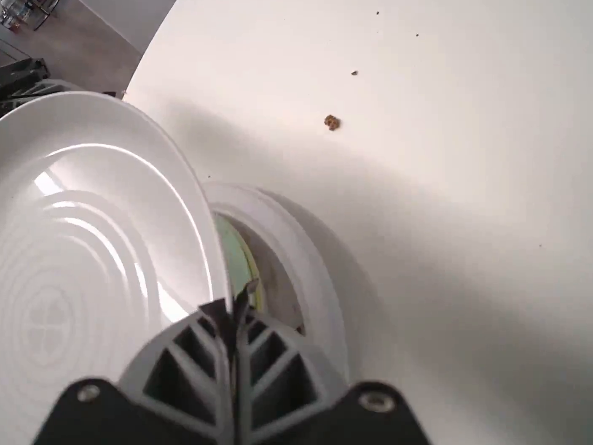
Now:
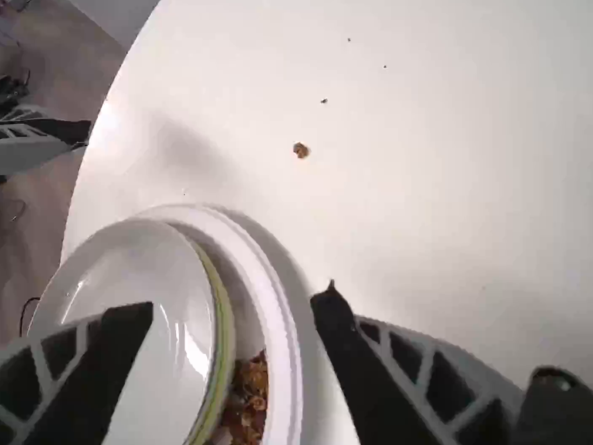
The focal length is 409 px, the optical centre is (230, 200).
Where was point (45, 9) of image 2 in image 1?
[61, 26]
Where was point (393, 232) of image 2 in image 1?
[439, 195]
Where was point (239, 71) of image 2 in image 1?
[263, 53]
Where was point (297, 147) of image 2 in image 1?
[329, 119]
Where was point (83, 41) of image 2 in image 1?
[98, 57]
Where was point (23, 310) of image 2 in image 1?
hidden
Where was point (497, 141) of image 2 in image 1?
[542, 97]
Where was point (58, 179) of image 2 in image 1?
hidden
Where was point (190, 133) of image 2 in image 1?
[214, 117]
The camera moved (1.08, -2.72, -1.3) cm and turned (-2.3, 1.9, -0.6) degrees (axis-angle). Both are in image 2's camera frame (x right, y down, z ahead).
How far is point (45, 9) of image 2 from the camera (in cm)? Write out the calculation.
In image 1: (61, 26)
Lens distortion: too large to triangulate
Depth by eye ~ 398.3 cm
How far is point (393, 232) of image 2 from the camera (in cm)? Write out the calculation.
In image 1: (439, 195)
Lens distortion: small
With the camera's turn undone = (439, 195) rotated by (2.3, -1.9, 0.6) degrees = (423, 181)
Parallax in y = 181 - 232 = -51 px
Pixels from centre = 181 - 200 = -19 px
Depth = (focal length * move down - pixels from centre * move ahead) / parallax = (409 * (-2.72) - (-19) * (-1.3)) / (-51) = (-1112.48 - 24.7) / (-51) = -1137.18 / (-51) = 22.3 cm
